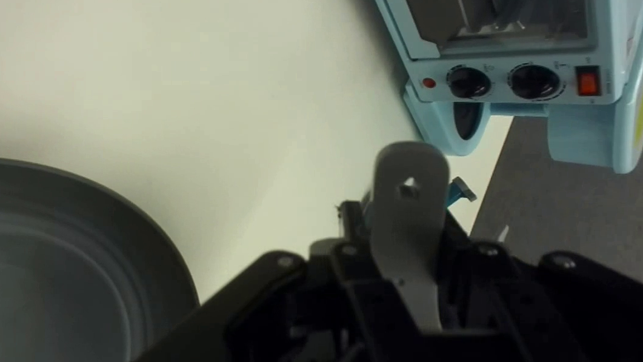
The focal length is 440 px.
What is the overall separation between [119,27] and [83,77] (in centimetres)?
3.5

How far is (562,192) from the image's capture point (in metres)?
1.168

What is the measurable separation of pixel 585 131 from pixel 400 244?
377 millimetres

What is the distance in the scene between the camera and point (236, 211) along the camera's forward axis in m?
0.334

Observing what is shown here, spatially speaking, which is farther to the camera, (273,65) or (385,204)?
(273,65)

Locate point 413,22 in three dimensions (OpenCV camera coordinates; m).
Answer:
(0.081, -0.139, 0.392)

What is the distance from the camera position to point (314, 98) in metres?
0.383

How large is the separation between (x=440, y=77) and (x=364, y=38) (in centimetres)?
8.3

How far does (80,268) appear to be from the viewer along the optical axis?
0.243m

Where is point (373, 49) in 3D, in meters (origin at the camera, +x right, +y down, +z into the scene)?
(0.051, -0.130, 0.439)

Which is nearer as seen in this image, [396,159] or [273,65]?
[396,159]

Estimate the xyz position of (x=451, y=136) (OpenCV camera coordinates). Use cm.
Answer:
(15.0, -5.2, 51.8)

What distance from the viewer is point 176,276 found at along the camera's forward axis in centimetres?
27.3

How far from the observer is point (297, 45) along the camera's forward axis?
35.7cm

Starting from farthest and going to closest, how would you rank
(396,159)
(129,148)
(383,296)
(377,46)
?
(377,46)
(129,148)
(396,159)
(383,296)

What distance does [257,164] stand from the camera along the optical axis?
13.51 inches

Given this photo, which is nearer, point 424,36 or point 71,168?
point 71,168

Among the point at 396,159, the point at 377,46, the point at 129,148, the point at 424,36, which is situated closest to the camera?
the point at 396,159

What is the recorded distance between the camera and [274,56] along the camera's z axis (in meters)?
0.339

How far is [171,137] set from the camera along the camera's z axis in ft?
0.925

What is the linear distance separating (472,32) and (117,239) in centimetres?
33.2

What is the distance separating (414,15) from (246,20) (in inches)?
6.09

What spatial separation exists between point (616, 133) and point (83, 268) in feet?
1.452
